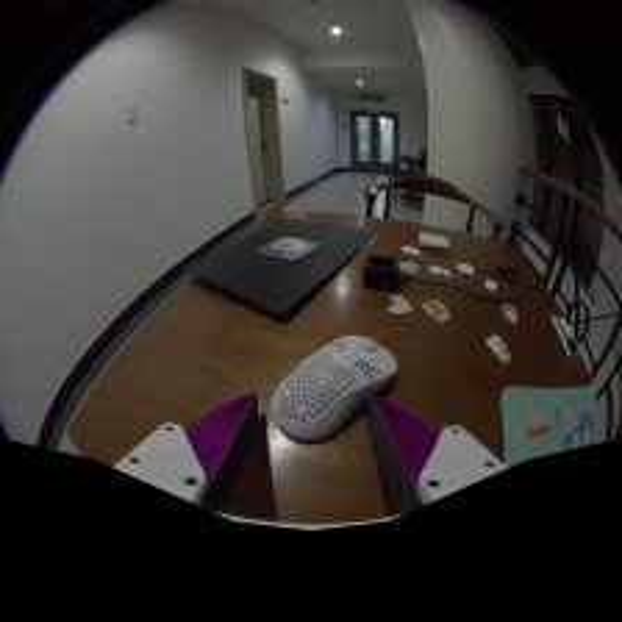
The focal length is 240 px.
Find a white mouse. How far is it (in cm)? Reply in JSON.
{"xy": [317, 398], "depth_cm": 16.8}
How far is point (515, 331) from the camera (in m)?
0.25
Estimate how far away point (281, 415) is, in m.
0.17
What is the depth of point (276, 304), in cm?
29.7
